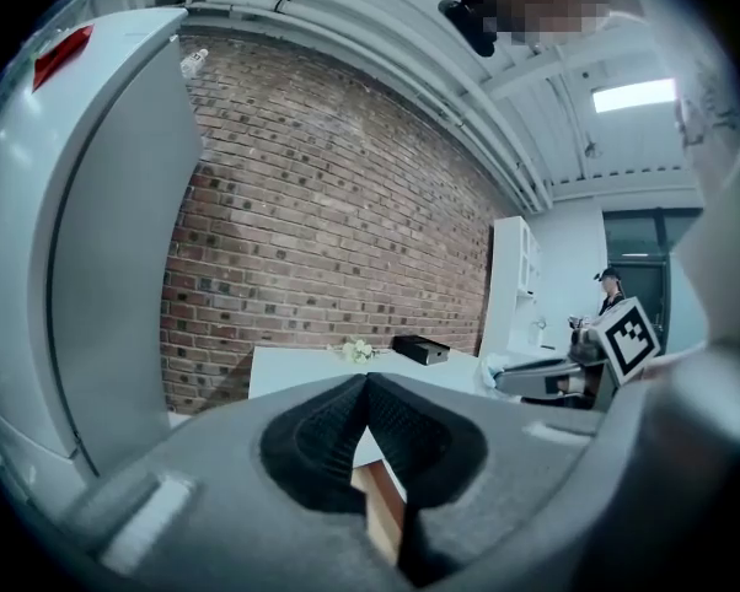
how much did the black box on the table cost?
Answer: i can't tell its price from a photo.
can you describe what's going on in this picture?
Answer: it's a fisheye view over a grey gripper in an indoor room with a brick wall and a white ceiling with beams. there's a white table with some pale flowers and a black box on it, and a tall pale cabinet or fridge on the left. on the right, a person in a dark cap stands in the background, near another device with a black and white square marker.
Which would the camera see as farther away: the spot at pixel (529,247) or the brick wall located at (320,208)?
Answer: the spot at pixel (529,247)
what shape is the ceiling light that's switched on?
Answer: a long rectangle
